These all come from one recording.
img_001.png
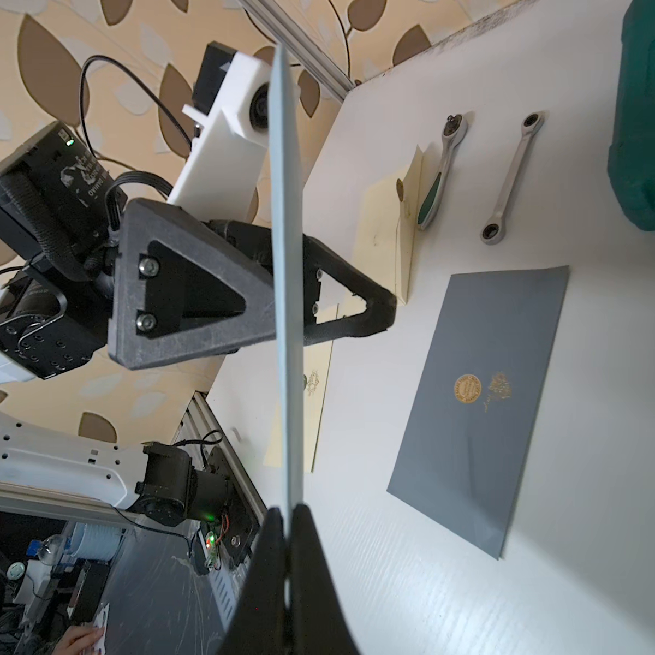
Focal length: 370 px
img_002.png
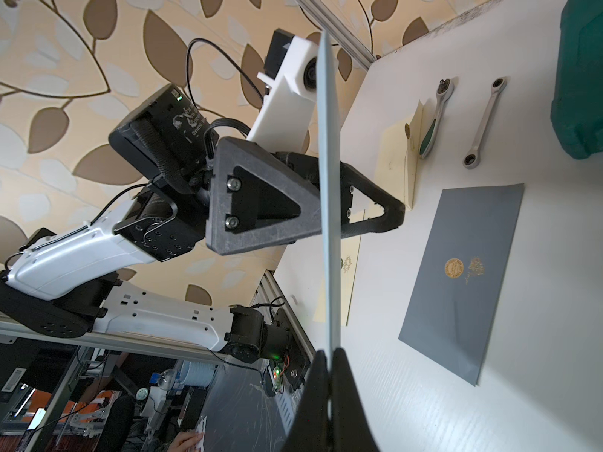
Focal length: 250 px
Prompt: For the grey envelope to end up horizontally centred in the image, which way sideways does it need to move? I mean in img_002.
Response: left

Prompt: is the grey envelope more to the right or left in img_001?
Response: right

